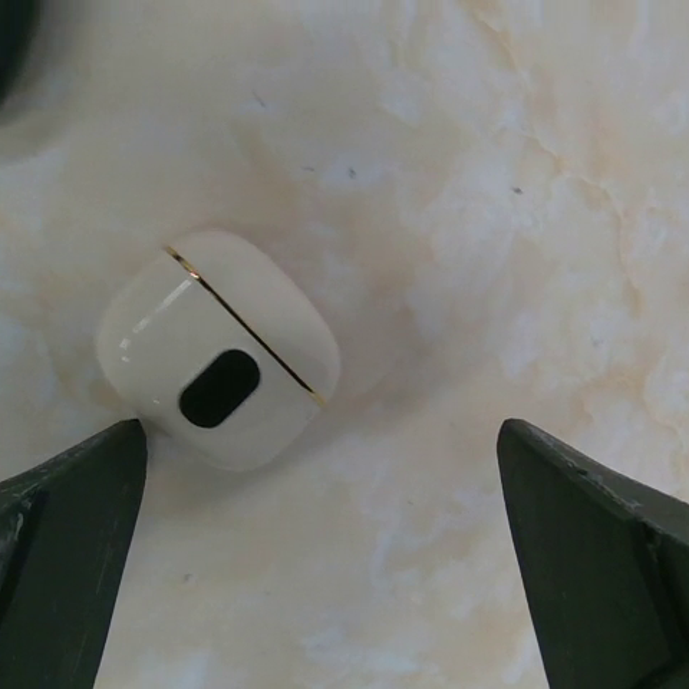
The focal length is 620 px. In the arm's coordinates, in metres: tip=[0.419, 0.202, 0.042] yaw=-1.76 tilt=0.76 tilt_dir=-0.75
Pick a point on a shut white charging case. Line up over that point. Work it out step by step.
Shut white charging case: at (217, 349)
Spot straight below the gripper: (312, 427)
Offset right in the image ≈ -0.024 m
Offset up in the image ≈ 0.023 m
Image right, in the arm's axes = (cos(yaw), sin(yaw)) = (cos(-1.76), sin(-1.76)) = (-0.188, -0.982)
Image up, in the arm's axes = (-sin(yaw), cos(yaw)) = (0.982, -0.188)
Move = offset right · image right + offset up · image up = -0.024 · (-0.188, -0.982) + 0.023 · (0.982, -0.188) = (0.027, 0.019) m
Goal = tip + move = (0.419, 0.202) + (0.027, 0.019) = (0.446, 0.221) m
Distance to move = √(0.027² + 0.019²) = 0.033 m
Lined up to begin with (within 0.02 m)? 0.033 ≥ 0.02, so no
